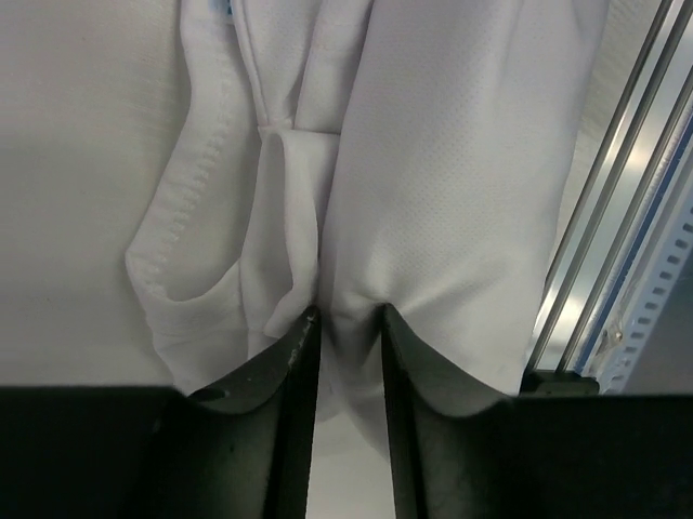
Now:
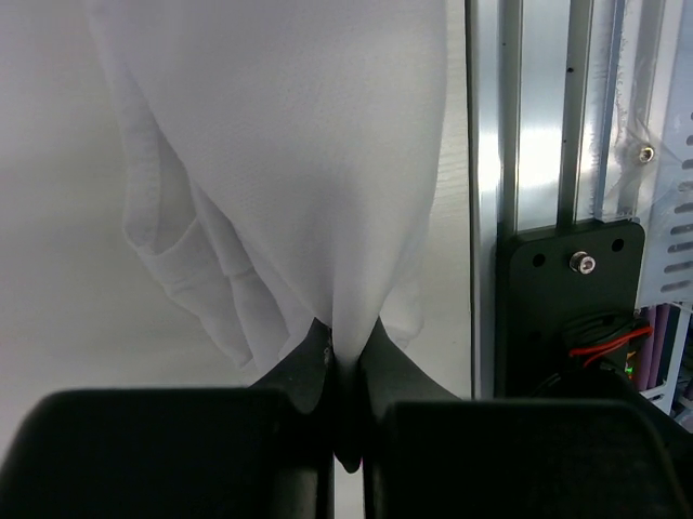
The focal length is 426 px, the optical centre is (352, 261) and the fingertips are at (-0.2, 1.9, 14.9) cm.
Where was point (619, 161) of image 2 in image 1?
[602, 338]
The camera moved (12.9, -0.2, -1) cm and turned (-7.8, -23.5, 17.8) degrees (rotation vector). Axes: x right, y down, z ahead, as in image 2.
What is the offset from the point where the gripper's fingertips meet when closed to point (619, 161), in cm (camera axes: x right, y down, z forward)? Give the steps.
Same point in image 1: (602, 338)
Lens distortion: small
With the camera's turn undone = (602, 338) rotated by (7.8, 23.5, -17.8) degrees = (941, 149)
Parallax in x = 941 - 619 = 322 px
Pixels from centre = 941 - 352 = 589 px
Depth = (focal length * move right - pixels from centre * move ahead) / parallax = (426 * 12.9 - 589 * (-1)) / 322 = (5495.4 - (-589)) / 322 = 6084.4 / 322 = 18.9 cm
Right of the camera: about 12.0 cm
Down from the camera: about -4.5 cm
Offset = (right, down, depth) - fingertips = (12.0, -4.5, 18.9) - (-0.2, 1.9, 14.9) = (12.2, -6.4, 4.0) cm
Would closing now pinch that exact spot? no
